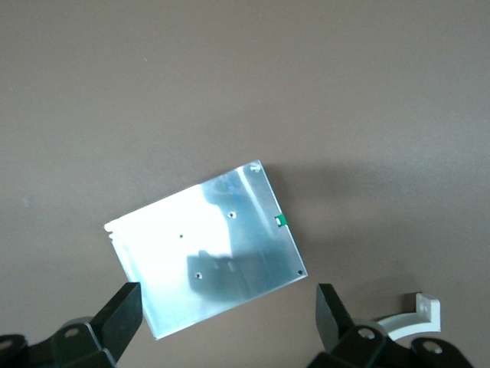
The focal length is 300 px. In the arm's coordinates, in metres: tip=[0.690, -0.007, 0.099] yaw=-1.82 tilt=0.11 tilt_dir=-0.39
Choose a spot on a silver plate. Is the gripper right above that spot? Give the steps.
Silver plate: at (207, 250)
Where the gripper would land: (233, 270)
Offset right in the image: about -0.019 m
Offset up in the image: about 0.016 m
Image right, in the arm's axes = (cos(yaw), sin(yaw)) = (cos(-1.82), sin(-1.82)) = (-0.247, -0.969)
Image up, in the arm's axes = (-sin(yaw), cos(yaw)) = (0.969, -0.247)
Move = offset right * image right + offset up * image up = -0.019 * (-0.247, -0.969) + 0.016 * (0.969, -0.247) = (0.020, 0.014) m
New position = tip + move = (0.690, -0.007) + (0.020, 0.014) = (0.710, 0.007) m
Length of the move = sqrt(0.020^2 + 0.014^2) = 0.024 m
Lined up (within 0.02 m)? 0.024 >= 0.02, so no
